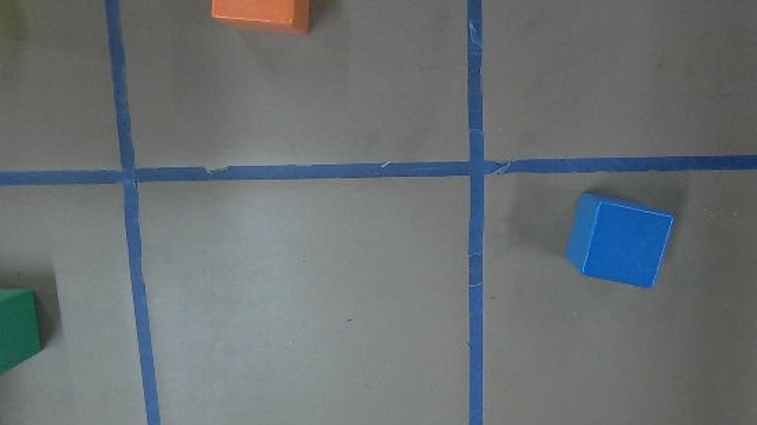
Prompt: To grasp the blue block, what opening width is needed? Tell me briefly.
Response: Approximately 0.062 m.

